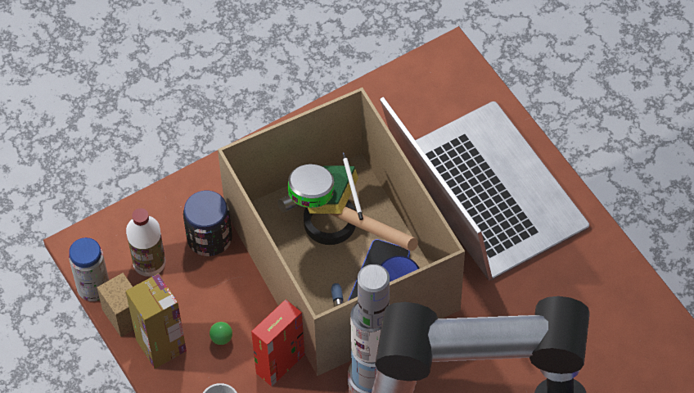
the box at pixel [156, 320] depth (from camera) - 3.57 metres
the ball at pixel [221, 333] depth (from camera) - 3.70 metres
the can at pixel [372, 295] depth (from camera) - 3.30 metres
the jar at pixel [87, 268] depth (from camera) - 3.68 metres
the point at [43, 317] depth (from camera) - 4.62 metres
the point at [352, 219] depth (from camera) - 3.72 metres
